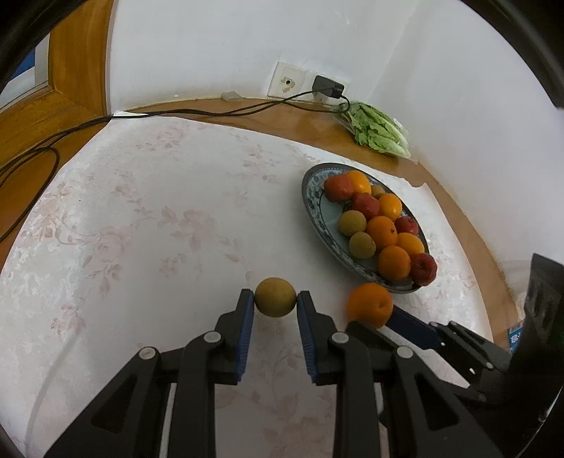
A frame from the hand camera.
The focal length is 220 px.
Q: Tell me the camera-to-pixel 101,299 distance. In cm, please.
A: around 10.5 centimetres
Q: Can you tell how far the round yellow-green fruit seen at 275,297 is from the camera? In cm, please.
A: around 11.5 centimetres
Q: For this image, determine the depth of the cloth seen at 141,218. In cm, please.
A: around 14.9 centimetres
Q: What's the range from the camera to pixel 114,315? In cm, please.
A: around 10.3 centimetres
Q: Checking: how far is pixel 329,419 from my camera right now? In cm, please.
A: around 10.3 centimetres
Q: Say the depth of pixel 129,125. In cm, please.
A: around 22.1 centimetres
